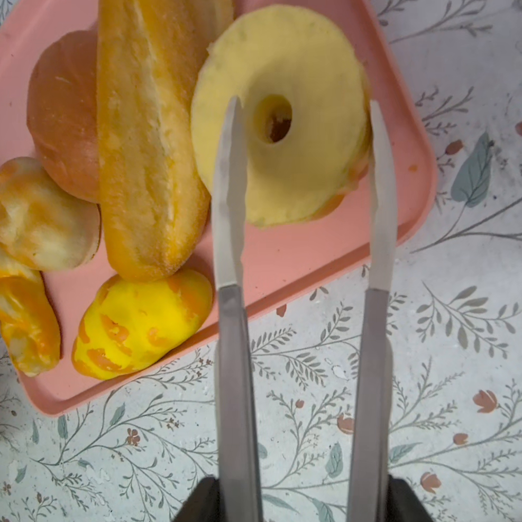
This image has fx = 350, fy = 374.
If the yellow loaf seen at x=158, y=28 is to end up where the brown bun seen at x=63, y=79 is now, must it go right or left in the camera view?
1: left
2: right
1
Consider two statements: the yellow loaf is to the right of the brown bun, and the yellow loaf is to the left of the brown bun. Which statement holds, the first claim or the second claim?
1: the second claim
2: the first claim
2
